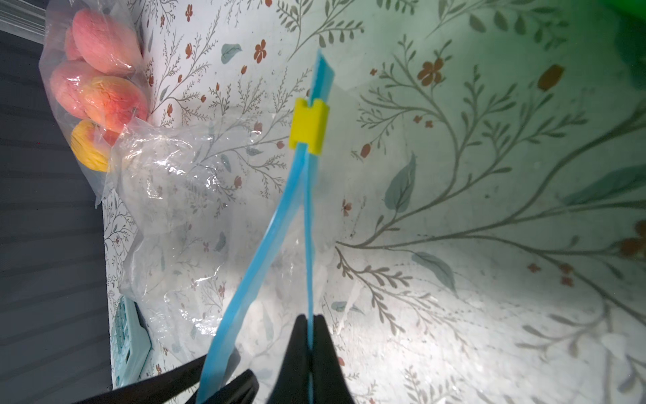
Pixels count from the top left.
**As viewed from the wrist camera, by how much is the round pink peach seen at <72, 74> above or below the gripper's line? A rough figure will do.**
Should be 91 millimeters up.

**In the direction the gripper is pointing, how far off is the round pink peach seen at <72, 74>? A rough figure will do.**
Roughly 266 millimeters ahead of the tips.

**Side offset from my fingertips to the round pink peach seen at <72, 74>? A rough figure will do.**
That's 317 millimeters left.

